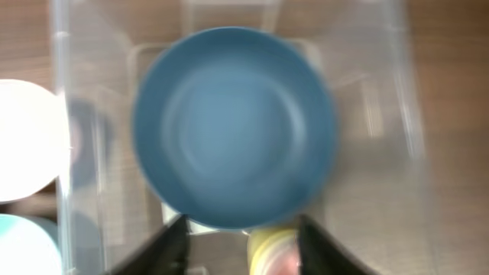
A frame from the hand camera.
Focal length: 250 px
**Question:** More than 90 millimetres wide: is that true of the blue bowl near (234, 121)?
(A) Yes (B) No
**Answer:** A

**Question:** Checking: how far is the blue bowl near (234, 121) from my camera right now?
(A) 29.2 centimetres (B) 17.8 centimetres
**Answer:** A

